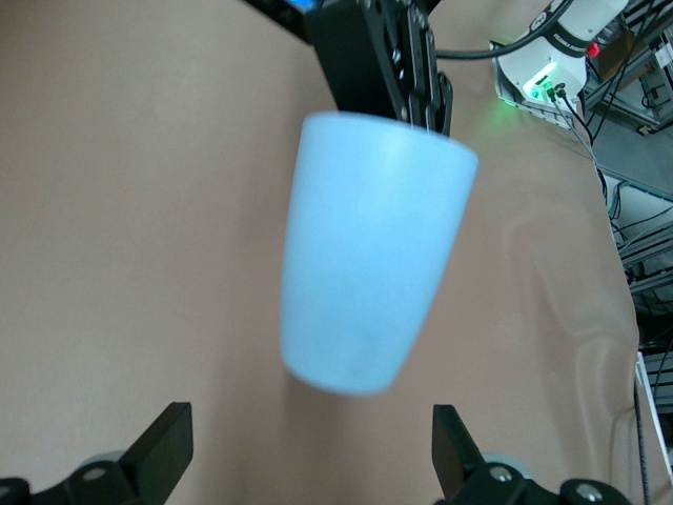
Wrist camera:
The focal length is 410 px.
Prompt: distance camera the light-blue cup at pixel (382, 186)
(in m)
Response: 0.149 metres

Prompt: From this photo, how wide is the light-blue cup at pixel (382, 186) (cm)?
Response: 6.8 centimetres

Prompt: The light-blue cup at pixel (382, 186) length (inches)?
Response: 4.4 inches

